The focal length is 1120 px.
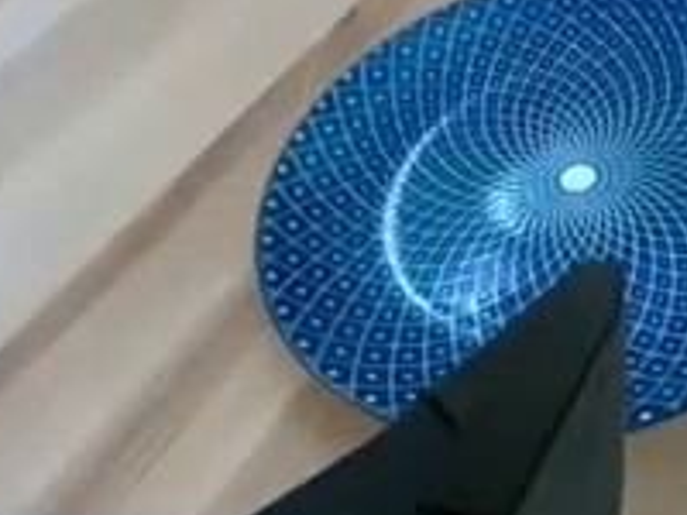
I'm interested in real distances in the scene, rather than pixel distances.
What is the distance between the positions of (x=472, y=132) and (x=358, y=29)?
0.264ft

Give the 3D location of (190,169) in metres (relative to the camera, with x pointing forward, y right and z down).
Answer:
(0.430, -0.053, -0.033)

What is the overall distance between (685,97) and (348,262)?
0.14 m

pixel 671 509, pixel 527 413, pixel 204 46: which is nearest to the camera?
pixel 527 413

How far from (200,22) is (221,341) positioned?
144 mm

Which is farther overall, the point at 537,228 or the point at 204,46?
the point at 204,46

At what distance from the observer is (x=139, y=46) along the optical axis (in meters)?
0.46

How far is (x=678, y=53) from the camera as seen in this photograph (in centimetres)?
40.0

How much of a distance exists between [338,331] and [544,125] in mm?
110

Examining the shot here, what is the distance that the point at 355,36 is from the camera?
1.524 feet

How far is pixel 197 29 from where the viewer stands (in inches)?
18.32

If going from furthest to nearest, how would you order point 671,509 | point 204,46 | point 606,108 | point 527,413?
point 204,46, point 606,108, point 671,509, point 527,413

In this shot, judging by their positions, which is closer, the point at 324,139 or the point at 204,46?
the point at 324,139

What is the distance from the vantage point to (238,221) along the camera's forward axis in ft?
1.37

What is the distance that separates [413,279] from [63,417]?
0.378 feet

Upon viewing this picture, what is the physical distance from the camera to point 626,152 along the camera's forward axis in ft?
1.30

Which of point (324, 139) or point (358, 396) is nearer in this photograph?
point (358, 396)

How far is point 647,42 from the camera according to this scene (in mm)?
406

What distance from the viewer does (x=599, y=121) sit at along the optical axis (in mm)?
405

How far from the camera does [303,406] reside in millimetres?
380

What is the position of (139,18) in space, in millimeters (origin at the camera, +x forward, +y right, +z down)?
(468, -79, -96)

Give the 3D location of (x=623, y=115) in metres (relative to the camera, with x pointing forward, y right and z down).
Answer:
(0.402, 0.103, -0.052)
